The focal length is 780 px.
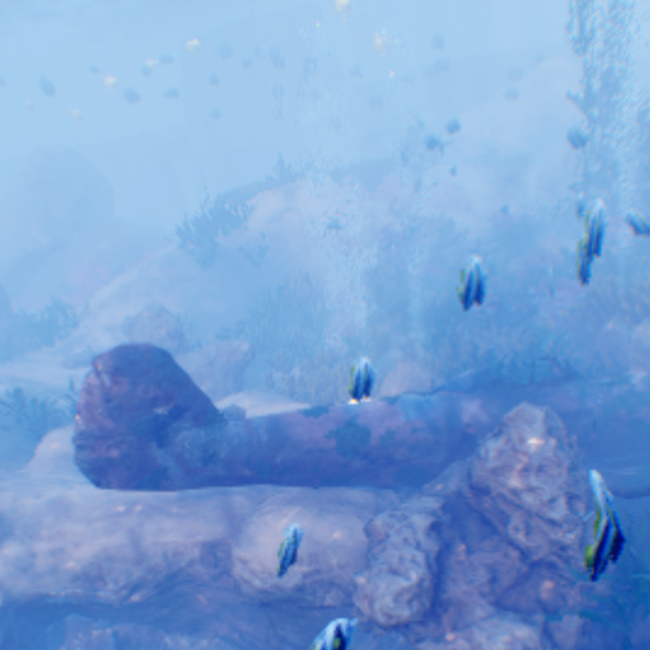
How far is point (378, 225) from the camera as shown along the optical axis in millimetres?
26786

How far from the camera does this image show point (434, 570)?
923 cm

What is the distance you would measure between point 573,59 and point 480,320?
3800 cm

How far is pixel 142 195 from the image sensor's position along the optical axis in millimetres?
51517

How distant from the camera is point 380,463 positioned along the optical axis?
1116cm

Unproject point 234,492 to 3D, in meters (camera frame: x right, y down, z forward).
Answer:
(-1.43, 2.70, 11.96)

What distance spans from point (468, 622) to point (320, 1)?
214 feet

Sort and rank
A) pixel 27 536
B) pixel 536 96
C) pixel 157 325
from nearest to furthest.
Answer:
pixel 27 536 < pixel 157 325 < pixel 536 96

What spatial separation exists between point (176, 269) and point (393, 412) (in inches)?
652

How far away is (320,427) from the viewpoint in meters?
10.9

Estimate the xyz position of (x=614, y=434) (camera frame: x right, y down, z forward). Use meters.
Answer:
(4.44, 1.80, 12.25)

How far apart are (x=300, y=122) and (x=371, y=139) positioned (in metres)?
6.01

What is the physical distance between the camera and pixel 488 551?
9721 mm

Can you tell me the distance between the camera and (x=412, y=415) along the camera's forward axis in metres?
11.4

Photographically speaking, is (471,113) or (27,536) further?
(471,113)

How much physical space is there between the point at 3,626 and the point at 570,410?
31.1 ft

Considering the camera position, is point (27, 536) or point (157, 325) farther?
point (157, 325)

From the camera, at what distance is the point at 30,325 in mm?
25450

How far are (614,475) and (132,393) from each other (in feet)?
22.0

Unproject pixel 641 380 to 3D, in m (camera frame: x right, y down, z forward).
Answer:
(4.99, 1.03, 12.82)

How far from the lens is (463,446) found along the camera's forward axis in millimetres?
11490

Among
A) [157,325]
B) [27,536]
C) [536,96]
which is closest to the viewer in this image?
[27,536]
